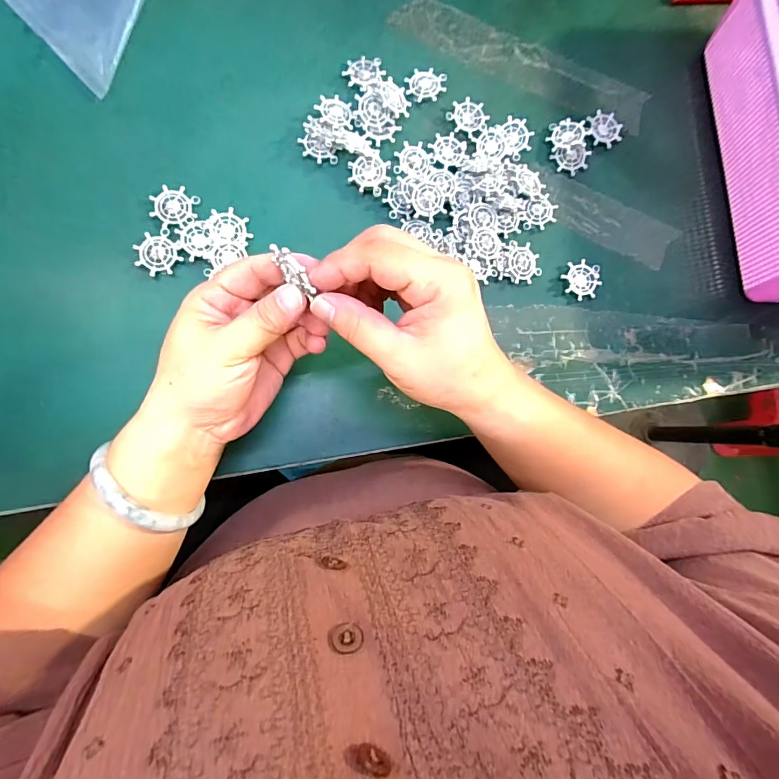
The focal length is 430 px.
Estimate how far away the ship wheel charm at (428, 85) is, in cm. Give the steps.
Opposite edges: (404, 80), (446, 80)
Actual size ≈ 3.5 cm
Size in the image = 446 - 404 = 42 px
Distance from the camera = focal length × actual size / size in the image = 430 × 3.5 / 42 = 35.8 cm
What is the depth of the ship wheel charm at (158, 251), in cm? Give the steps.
Opposite edges: (135, 261), (183, 261)
Actual size ≈ 3.5 cm
Size in the image = 183 - 135 = 48 px
Distance from the camera = focal length × actual size / size in the image = 430 × 3.5 / 48 = 31.4 cm
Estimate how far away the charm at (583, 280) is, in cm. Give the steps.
Opposite edges: (560, 278), (600, 278)
Actual size ≈ 3.3 cm
Size in the image = 600 - 560 = 40 px
Distance from the camera = focal length × actual size / size in the image = 430 × 3.3 / 40 = 35.5 cm
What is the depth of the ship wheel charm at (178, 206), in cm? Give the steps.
Opposite edges: (149, 199), (200, 199)
Actual size ≈ 3.8 cm
Size in the image = 200 - 149 = 51 px
Distance from the camera = focal length × actual size / size in the image = 430 × 3.8 / 51 = 32.0 cm
